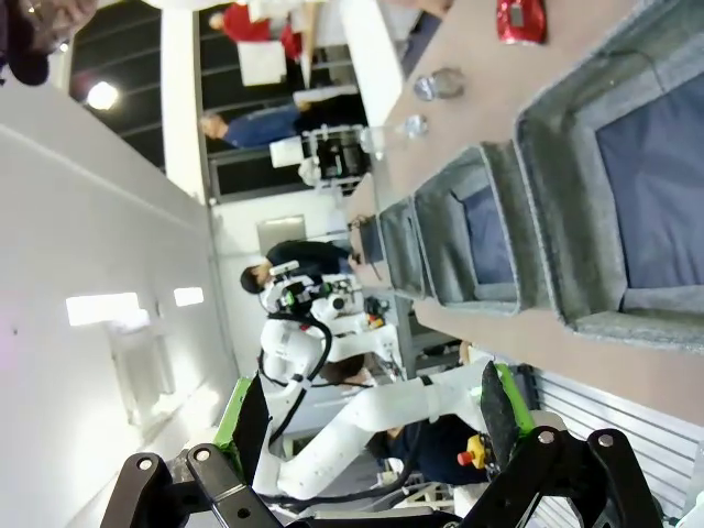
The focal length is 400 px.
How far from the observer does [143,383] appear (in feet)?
9.47

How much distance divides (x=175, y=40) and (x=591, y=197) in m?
7.23

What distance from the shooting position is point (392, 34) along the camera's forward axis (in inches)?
53.50

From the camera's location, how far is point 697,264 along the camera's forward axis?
0.788 ft

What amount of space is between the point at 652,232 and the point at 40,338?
2.46 m

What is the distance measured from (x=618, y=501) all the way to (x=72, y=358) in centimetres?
263.6

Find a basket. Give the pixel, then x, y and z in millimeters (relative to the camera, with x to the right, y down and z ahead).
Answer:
[561, 210], at (211, -63, 362)

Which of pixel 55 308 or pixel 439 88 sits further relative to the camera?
pixel 55 308

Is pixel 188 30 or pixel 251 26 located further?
pixel 188 30

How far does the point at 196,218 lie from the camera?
17.605 feet

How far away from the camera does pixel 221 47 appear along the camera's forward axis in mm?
6049

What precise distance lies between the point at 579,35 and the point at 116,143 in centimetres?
365.5

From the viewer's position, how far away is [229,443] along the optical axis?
0.10 meters

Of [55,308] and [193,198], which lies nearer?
[55,308]

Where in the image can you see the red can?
(519, 20)

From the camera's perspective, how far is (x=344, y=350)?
82.40 inches

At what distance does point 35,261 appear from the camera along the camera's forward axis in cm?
178.8

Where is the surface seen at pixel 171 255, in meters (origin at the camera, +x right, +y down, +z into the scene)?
(-1.964, -0.204, 4.148)

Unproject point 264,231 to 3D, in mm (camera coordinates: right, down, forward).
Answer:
(-1325, -665, 6173)
